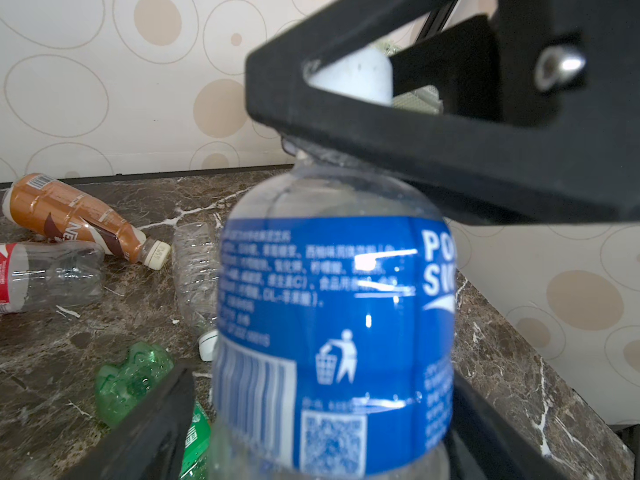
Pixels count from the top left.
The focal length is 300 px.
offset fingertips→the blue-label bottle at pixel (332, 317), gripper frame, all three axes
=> right by 0.2 in, up by 1.8 in, back by 0.7 in
